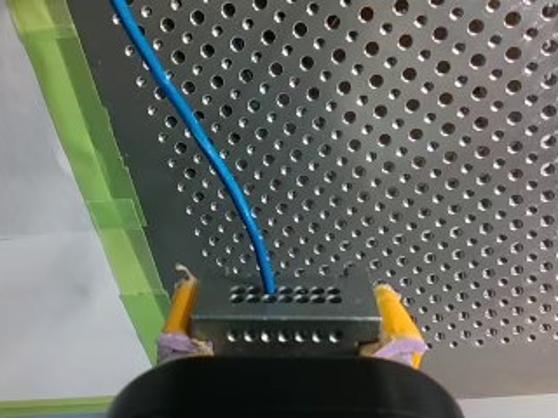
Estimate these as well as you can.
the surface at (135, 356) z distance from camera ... 49.4cm.
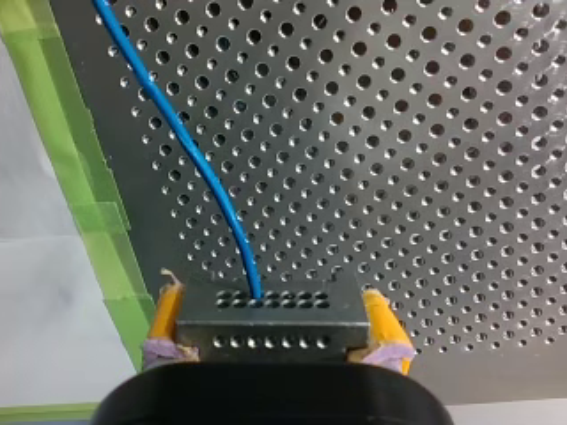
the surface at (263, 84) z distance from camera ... 34.0cm.
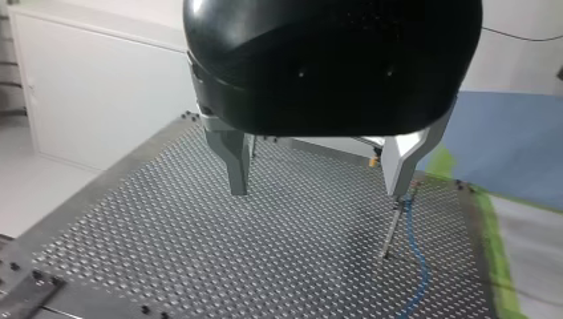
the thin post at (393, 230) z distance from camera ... 73.5cm.
